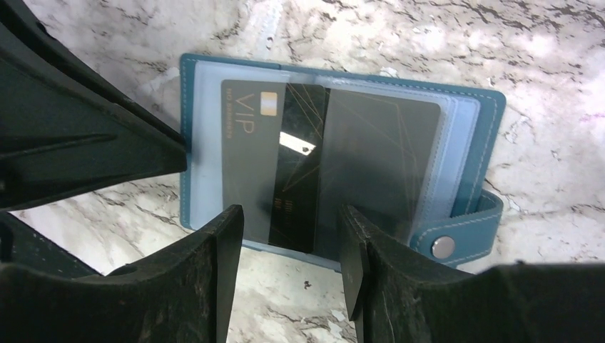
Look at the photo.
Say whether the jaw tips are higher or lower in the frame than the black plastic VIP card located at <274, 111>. The jaw tips are lower in the frame.
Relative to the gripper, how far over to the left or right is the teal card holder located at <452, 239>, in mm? I need to move sideways to line up with the teal card holder located at <452, 239>, and the move is 63 millimeters to the right.
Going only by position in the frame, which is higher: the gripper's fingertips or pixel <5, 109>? In the frame, pixel <5, 109> appears higher than the gripper's fingertips.
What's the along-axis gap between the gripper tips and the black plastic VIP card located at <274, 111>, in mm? Ignoring sideways offset, the black plastic VIP card located at <274, 111> is ahead of the fingertips along the gripper's axis by 41 millimeters.
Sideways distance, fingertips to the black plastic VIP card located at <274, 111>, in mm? With respect to the gripper tips, the lateral displacement of the black plastic VIP card located at <274, 111> is 8 millimeters to the left.
